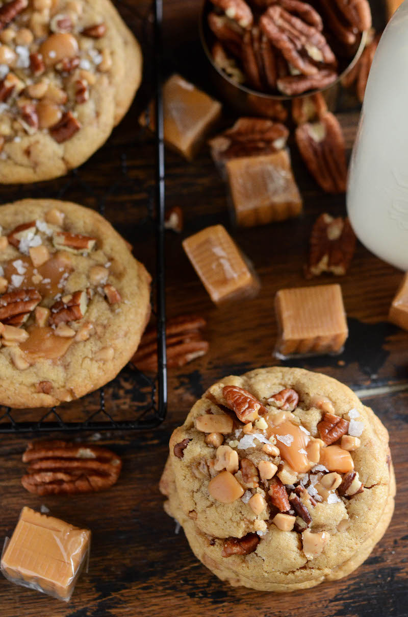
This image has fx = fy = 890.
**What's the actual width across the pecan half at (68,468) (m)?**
0.016 m

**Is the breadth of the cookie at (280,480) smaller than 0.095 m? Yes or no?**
Yes

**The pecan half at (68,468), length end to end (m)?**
0.031 m

